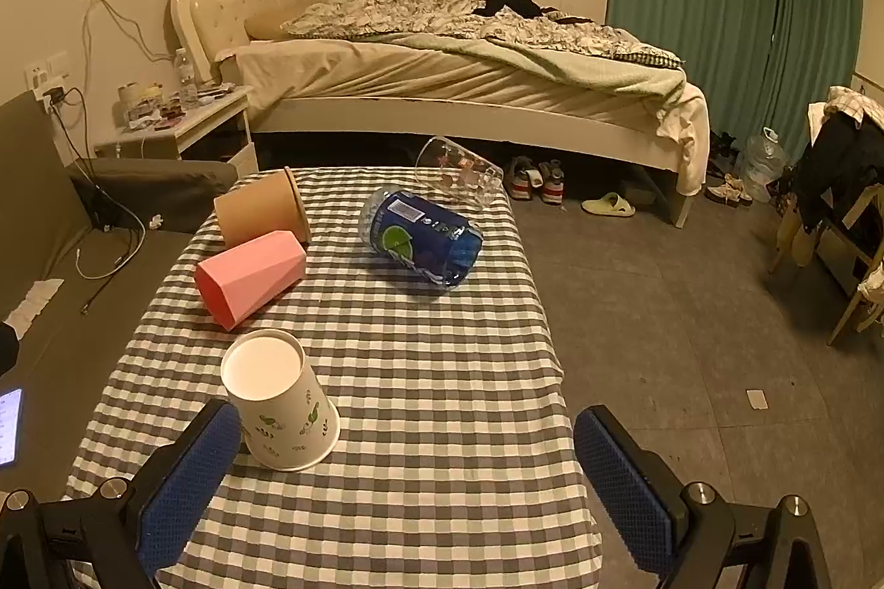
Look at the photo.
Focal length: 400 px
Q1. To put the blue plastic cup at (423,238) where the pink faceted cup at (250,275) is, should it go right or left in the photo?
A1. left

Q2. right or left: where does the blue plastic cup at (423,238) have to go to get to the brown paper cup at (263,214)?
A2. left

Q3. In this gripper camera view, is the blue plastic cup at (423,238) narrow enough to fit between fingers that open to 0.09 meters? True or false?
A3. true

